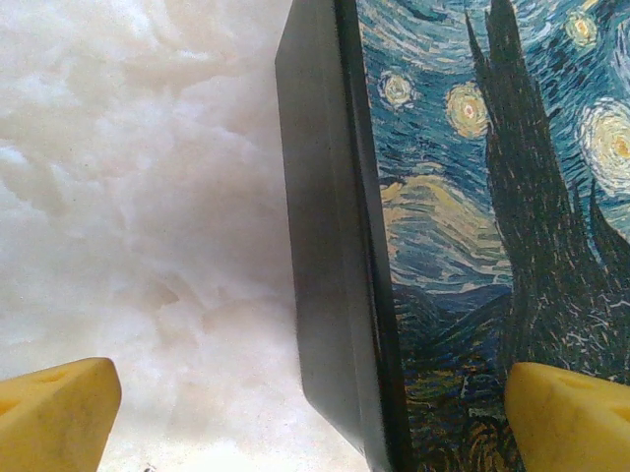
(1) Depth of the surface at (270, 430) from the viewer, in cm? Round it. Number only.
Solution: 16
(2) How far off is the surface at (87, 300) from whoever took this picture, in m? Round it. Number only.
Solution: 0.15
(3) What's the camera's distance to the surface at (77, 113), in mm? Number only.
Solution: 159
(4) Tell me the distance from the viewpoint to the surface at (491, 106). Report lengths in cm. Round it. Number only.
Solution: 11
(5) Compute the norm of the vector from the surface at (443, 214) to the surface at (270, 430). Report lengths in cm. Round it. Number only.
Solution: 12
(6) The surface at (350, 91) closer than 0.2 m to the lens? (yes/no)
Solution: yes
